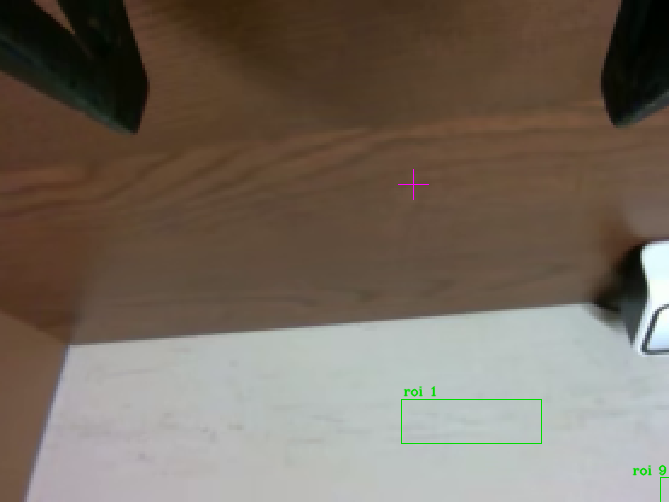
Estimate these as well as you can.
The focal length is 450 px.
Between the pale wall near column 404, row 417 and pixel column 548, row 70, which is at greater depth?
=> The pale wall near column 404, row 417
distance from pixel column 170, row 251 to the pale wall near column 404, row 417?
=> About 12.8 inches
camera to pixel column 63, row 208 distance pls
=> About 16.1 inches
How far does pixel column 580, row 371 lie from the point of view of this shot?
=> About 20.4 inches
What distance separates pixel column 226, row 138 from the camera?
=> About 13.0 inches
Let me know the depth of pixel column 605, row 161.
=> About 13.2 inches
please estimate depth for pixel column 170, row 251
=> About 18.3 inches
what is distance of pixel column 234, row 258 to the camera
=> About 18.6 inches
